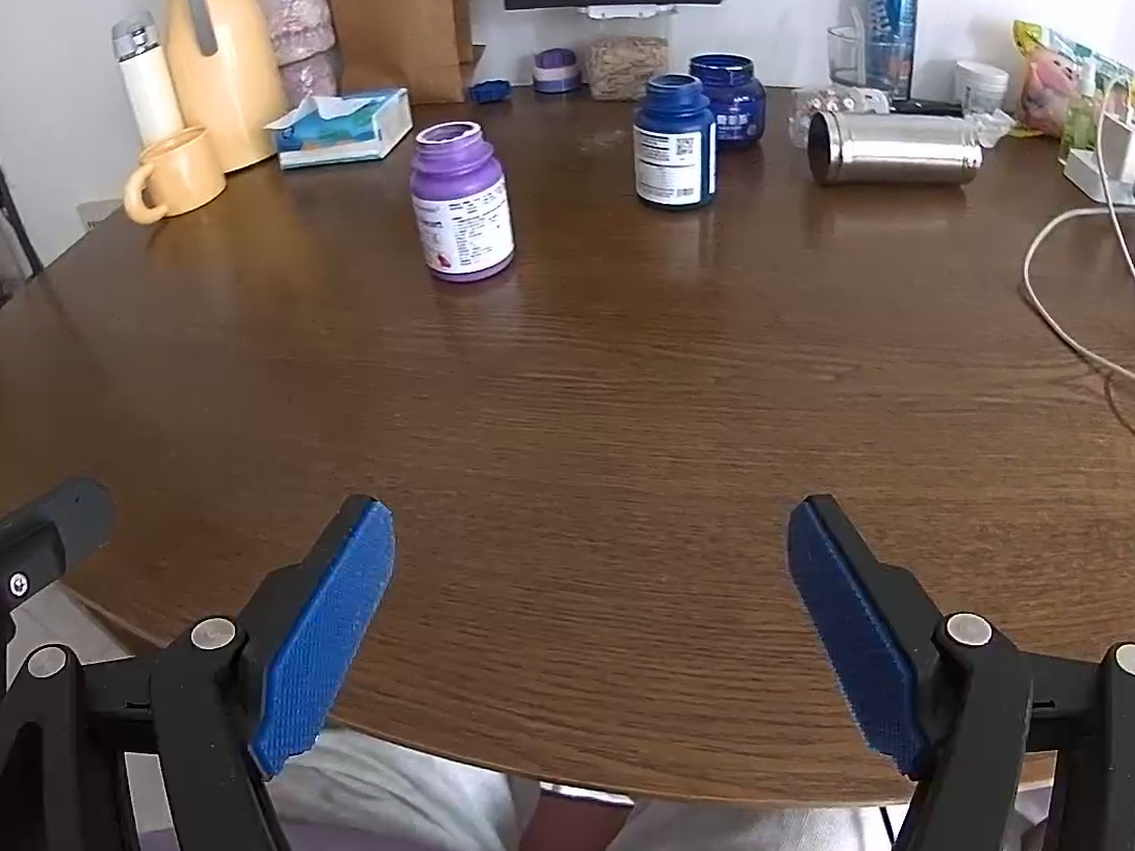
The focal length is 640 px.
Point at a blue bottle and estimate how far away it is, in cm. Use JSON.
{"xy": [673, 113], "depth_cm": 44.5}
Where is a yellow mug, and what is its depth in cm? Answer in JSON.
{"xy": [182, 175], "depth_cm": 58.1}
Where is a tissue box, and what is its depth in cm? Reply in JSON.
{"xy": [355, 128], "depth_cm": 61.6}
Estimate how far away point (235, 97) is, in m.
0.64
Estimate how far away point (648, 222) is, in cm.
48.0
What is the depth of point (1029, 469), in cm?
26.0
